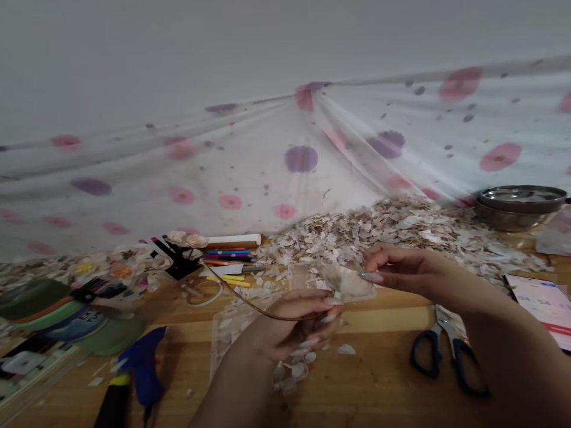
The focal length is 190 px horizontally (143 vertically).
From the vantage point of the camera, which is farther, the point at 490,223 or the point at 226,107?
the point at 490,223

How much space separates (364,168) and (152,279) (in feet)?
2.076

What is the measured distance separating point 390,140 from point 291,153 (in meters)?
0.250

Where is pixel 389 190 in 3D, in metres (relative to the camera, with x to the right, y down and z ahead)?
(0.318, -0.096, 0.545)

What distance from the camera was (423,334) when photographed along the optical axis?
292mm

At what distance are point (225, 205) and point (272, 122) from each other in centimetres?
35.0

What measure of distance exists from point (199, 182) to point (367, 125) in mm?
500

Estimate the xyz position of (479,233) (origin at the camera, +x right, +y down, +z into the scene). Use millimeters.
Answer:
(518, 67, 453)

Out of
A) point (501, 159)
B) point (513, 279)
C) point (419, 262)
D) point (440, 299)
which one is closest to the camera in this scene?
point (440, 299)

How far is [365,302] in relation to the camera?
37.4 centimetres

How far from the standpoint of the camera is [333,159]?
1.630ft

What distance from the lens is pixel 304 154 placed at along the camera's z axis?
1.624 feet

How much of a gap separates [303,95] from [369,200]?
0.400 metres

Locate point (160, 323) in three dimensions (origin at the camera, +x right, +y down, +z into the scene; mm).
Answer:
(-290, 341, 459)

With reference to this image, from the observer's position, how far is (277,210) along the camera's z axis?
62.4 centimetres

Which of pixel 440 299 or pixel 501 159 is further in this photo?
pixel 501 159

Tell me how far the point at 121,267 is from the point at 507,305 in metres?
0.588

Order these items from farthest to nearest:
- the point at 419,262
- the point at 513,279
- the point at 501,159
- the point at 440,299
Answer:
the point at 501,159 > the point at 513,279 > the point at 419,262 > the point at 440,299

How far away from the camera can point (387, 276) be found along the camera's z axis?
7.01 inches

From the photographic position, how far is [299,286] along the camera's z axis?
17.67 inches

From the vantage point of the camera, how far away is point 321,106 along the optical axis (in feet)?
1.358

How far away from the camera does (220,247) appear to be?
2.167ft

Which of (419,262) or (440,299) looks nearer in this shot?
(440,299)
